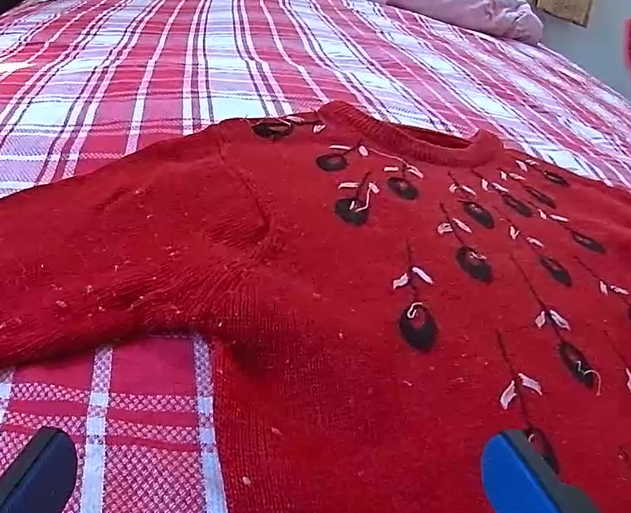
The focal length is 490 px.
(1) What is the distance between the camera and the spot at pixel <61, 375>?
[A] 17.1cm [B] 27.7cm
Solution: [A]
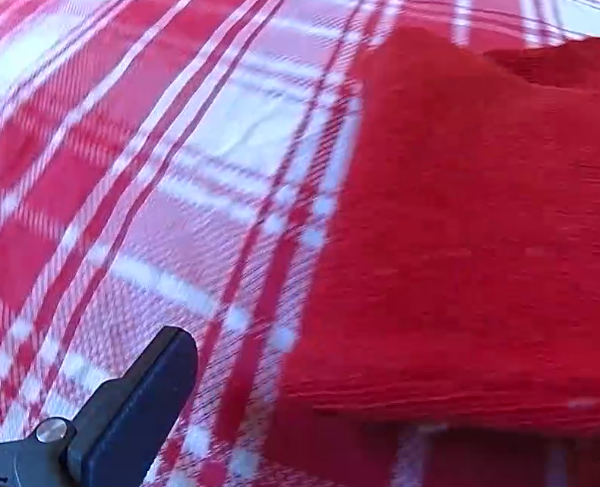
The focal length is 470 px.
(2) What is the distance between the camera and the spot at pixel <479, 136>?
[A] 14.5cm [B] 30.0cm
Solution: [A]
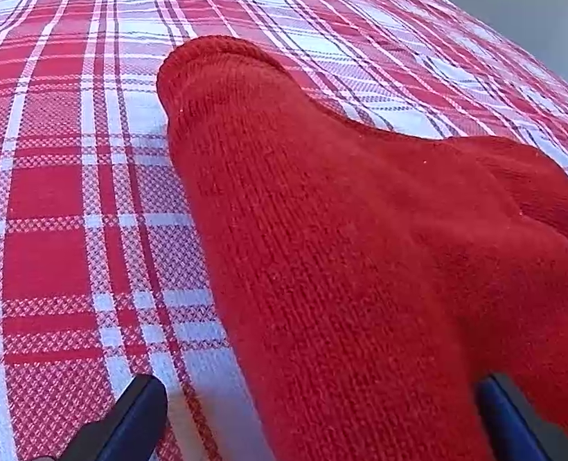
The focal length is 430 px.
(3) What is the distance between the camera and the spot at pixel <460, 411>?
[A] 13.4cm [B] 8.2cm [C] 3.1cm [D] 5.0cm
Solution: [B]
